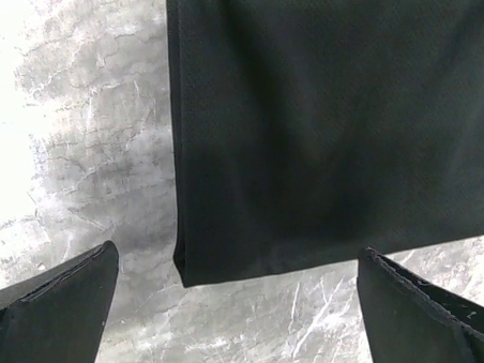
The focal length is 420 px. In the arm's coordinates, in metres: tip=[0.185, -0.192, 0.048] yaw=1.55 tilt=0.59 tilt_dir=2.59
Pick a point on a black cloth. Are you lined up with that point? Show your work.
Black cloth: pixel (374, 95)
Going straight down, the gripper lands at: (211, 216)
Error right in the picture ≈ 0.067 m
Error up in the picture ≈ 0.050 m
Picture right, in the arm's axes = (cos(yaw), sin(yaw)) = (cos(1.55), sin(1.55)) = (0.021, 1.000)
Picture up, in the arm's axes = (-sin(yaw), cos(yaw)) = (-1.000, 0.021)
Move = error right × picture right + error up × picture up = 0.067 × (0.021, 1.000) + 0.050 × (-1.000, 0.021) = (-0.049, 0.068) m
New position = tip + move = (0.185, -0.192) + (-0.049, 0.068) = (0.136, -0.124) m
Distance to move = √((-0.049)² + 0.068²) = 0.084 m
Lined up (within 0.02 m)? 0.084 ≥ 0.02, so no
